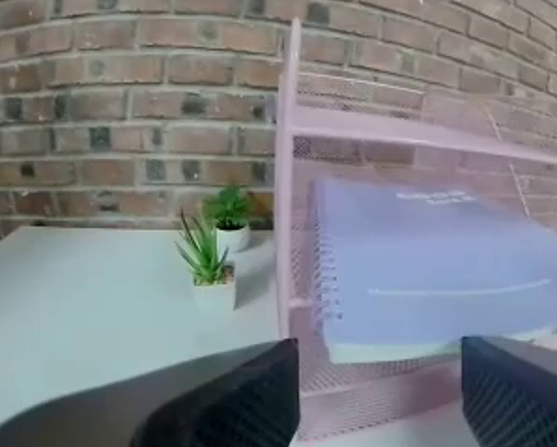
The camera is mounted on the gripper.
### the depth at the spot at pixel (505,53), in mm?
418 mm

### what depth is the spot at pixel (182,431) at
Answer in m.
0.052 m

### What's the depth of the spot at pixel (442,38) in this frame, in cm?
41.8 cm

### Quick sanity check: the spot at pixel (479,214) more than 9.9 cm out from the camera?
yes

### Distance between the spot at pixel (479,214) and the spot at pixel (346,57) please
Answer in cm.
40.4 cm

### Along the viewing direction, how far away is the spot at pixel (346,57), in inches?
17.4 in

